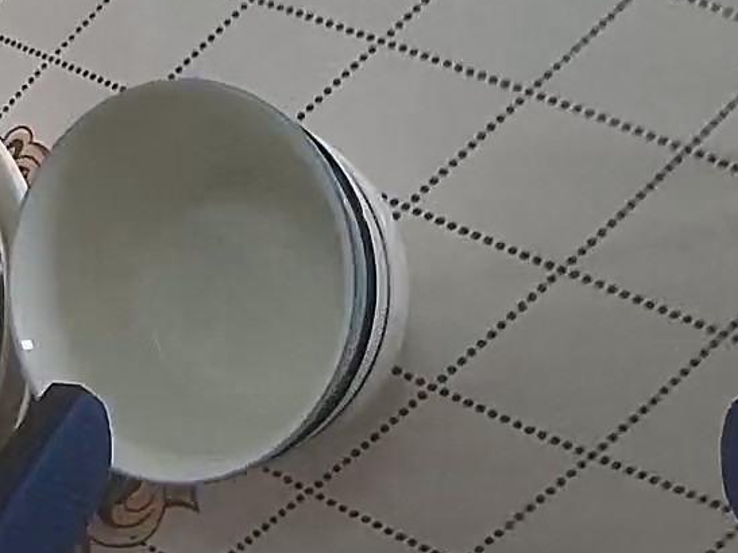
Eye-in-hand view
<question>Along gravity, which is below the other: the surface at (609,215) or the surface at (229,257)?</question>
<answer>The surface at (609,215).</answer>
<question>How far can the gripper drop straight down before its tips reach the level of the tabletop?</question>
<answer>16.7 cm.</answer>
